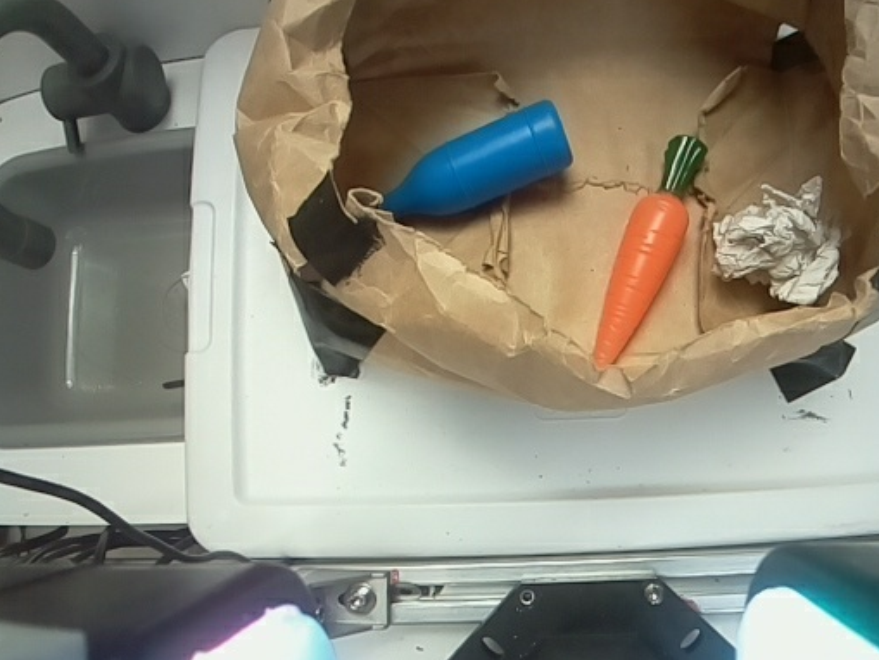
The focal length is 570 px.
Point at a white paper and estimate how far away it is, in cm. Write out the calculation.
Location: (777, 244)
Opposite edges: (715, 256), (839, 236)
Size in the image = sqrt((839 - 715)**2 + (256 - 236)**2) = 126 px
Actual size ~ 5.5 cm
Distance from the camera = focal length * actual size / size in the image = 570 * 5.5 / 126 = 24.9 cm
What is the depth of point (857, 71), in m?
0.198
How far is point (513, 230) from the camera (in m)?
0.295
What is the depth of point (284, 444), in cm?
29.0
